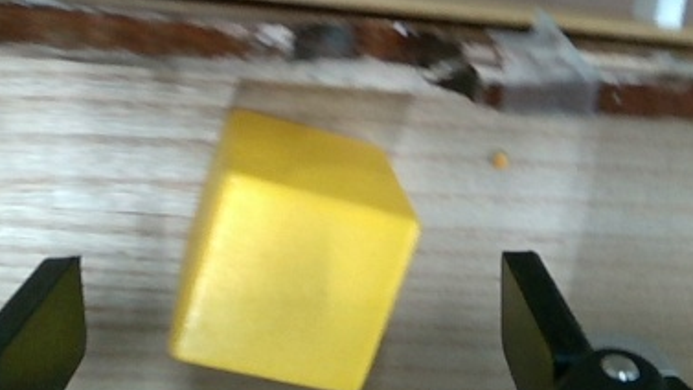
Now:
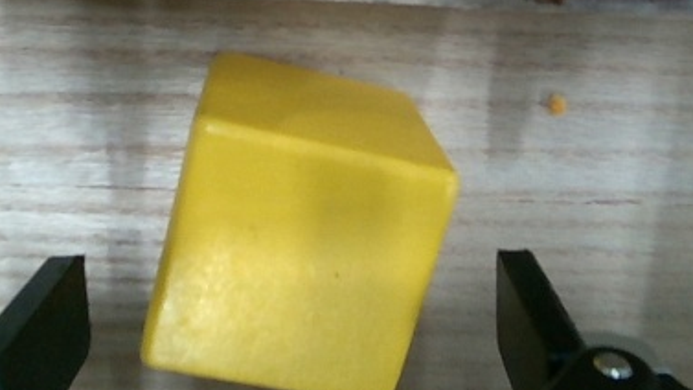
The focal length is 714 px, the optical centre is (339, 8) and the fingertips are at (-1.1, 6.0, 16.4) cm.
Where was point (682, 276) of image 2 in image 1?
[595, 302]
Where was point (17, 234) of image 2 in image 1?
[55, 249]
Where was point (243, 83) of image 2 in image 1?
[255, 140]
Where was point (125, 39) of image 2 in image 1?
[157, 94]
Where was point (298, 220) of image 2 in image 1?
[295, 252]
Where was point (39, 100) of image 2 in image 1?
[82, 140]
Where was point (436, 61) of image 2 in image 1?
[405, 122]
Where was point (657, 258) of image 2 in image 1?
[575, 287]
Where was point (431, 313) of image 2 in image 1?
[392, 326]
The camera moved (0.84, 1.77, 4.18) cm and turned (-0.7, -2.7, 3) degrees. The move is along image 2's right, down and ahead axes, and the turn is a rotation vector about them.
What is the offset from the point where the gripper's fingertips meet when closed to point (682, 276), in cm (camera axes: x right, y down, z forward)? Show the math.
In image 1: (595, 302)
Lens distortion: small
Without the rotation = (595, 302) rotated by (0.7, 2.7, -3) degrees = (647, 282)
Disparity in x = 647 − 682 = -35 px
Pixels from centre = 647 − 339 = 308 px
Depth = (focal length × move right − pixels from centre × move ahead) / disparity = (714 × 0.84 − 308 × 4.18) / (-35) = (599.76 − 1287.44) / (-35) = -687.68 / (-35) = 19.6 cm
Right of the camera ≈ 9.6 cm
Down from the camera ≈ 7.5 cm
Offset = (right, down, depth) − fingertips = (9.6, 7.5, 19.6) − (-1.1, 6.0, 16.4) = (10.7, 1.5, 3.2) cm
Is that point where the fingertips would close? no
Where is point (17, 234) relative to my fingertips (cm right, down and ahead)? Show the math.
In image 1: (55, 249)
Lens distortion: small
Without the rotation = (55, 249) rotated by (0.7, 2.7, -3) degrees = (107, 249)
Disparity in x = 107 − 17 = 90 px
Pixels from centre = 107 − 339 = -232 px
Depth = (focal length × move right − pixels from centre × move ahead) / disparity = (714 × 0.84 − (-232) × 4.18) / 90 = (599.76 − (-969.76)) / 90 = 1569.52 / 90 = 17.4 cm
Right of the camera = (x − centre x) × depth / focal length = (17 − 339) × 17.4 / 714 = -7.8 cm
Down from the camera = (y − centre y) × depth / focal length = (234 − 8) × 17.4 / 714 = 5.5 cm
Offset = (right, down, depth) − fingertips = (-7.8, 5.5, 17.4) − (-1.1, 6.0, 16.4) = (-6.7, -0.5, 1.0) cm
Is that point where the fingertips would close? no
